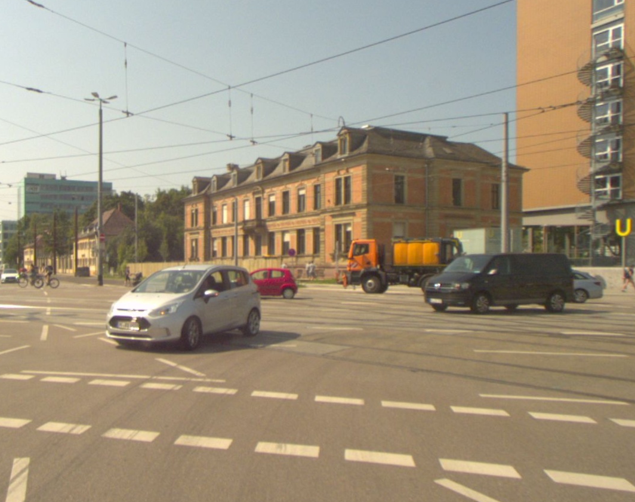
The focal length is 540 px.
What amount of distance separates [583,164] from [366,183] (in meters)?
28.0

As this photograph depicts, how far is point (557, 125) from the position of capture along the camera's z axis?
67.8 metres

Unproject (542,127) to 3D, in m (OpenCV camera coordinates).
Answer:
(22.81, -13.25, 69.02)

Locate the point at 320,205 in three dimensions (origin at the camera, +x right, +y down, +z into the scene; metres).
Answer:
(-0.45, -4.32, 55.57)

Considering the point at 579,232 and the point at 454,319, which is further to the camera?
the point at 579,232

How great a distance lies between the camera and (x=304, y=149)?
61098 mm

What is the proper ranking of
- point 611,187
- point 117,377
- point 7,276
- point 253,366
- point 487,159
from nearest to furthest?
1. point 117,377
2. point 253,366
3. point 7,276
4. point 487,159
5. point 611,187

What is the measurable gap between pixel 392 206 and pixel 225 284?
39.6 metres

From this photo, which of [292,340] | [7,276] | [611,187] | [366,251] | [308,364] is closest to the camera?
[308,364]

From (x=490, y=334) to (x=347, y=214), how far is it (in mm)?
36367

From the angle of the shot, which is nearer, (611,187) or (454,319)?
(454,319)

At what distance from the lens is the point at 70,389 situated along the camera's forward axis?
21.7 feet

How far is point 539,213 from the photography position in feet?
228

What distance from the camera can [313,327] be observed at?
15020 millimetres

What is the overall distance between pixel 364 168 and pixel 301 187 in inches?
389

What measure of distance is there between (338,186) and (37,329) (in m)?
40.9

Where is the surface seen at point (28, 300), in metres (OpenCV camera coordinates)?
(-12.99, 2.22, 22.05)

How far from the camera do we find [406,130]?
181 ft

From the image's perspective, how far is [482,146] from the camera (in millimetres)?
61332

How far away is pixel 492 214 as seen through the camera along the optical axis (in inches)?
2287

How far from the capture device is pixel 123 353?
9568mm

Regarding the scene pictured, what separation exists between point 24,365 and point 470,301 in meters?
14.3

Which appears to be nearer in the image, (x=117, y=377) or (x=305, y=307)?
(x=117, y=377)
